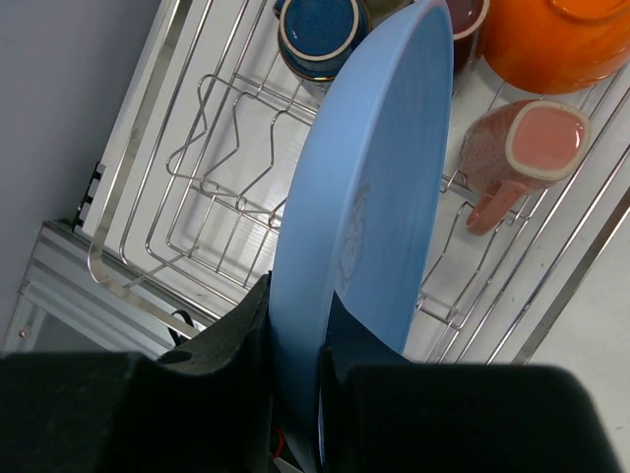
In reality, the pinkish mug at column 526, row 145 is 8.8 cm wide.
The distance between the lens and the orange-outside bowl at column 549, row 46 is 25.1 cm.
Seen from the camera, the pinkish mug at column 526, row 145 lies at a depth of 22.1 cm.
